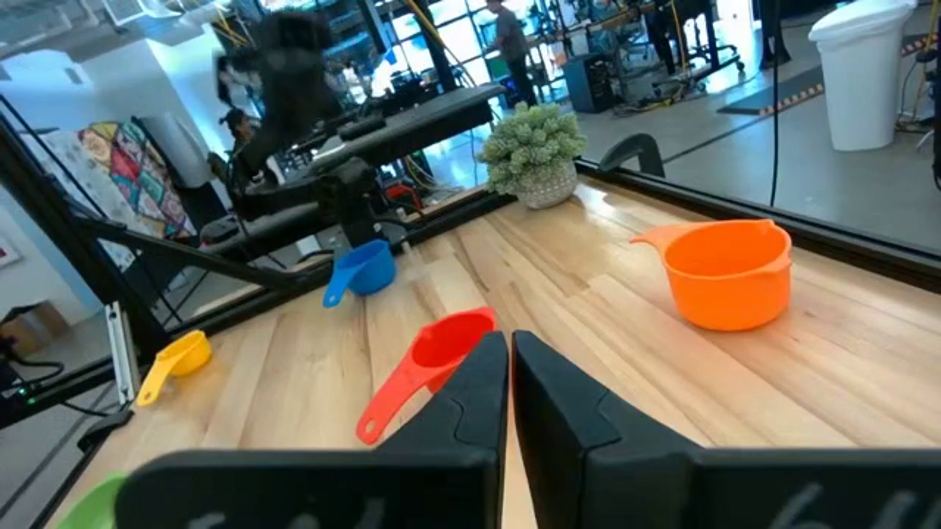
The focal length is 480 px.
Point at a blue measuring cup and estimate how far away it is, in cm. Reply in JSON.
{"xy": [363, 269], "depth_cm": 62.8}
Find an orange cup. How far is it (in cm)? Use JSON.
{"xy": [727, 257], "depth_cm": 37.8}
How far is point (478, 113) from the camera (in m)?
1.042
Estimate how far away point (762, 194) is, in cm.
232.3
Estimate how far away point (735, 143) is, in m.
3.017
